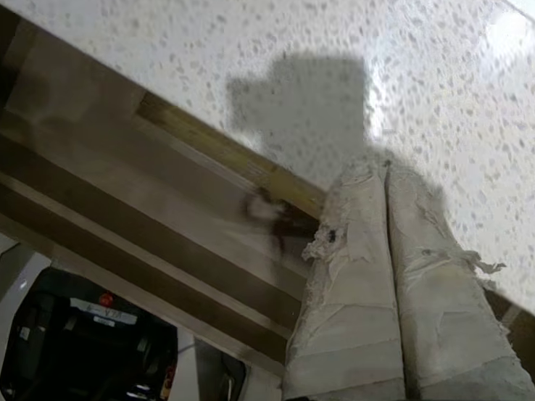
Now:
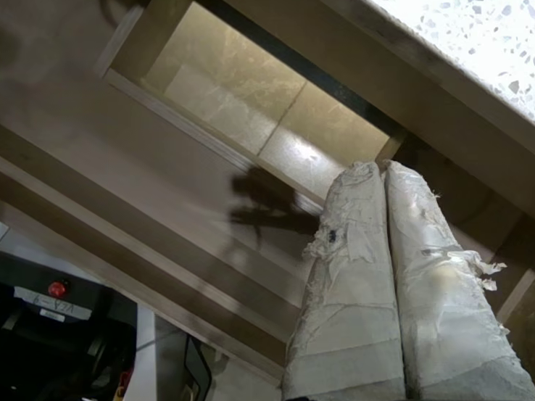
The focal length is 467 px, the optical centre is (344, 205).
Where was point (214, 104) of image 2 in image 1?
hidden
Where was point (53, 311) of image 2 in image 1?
[104, 318]
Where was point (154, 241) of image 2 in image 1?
[185, 262]
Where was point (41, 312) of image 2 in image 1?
[94, 318]
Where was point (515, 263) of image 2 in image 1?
hidden
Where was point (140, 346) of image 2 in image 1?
[181, 349]
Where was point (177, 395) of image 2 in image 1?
[216, 385]
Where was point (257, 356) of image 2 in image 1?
[281, 366]
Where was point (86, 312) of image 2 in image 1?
[132, 317]
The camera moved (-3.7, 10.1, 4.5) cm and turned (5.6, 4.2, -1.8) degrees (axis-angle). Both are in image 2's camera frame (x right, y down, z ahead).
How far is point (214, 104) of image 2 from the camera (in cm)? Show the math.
Same point in image 1: hidden, so can't triangulate
Estimated depth ≈ 93.3 cm
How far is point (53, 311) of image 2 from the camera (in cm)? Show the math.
Same point in image 1: (104, 318)
Lens distortion: small
Corrected for the turn = (104, 318) rotated by (-5.6, -4.2, 1.8) degrees = (47, 365)
Parallax in y = 365 - 311 = 54 px
Pixels from centre = 365 - 205 = 160 px
Depth = (focal length × move down - pixels from centre × move ahead) / parallax = (467 × 10.1 - 160 × 4.5) / 54 = (4716.7 - 720) / 54 = 3996.7 / 54 = 74.0 cm
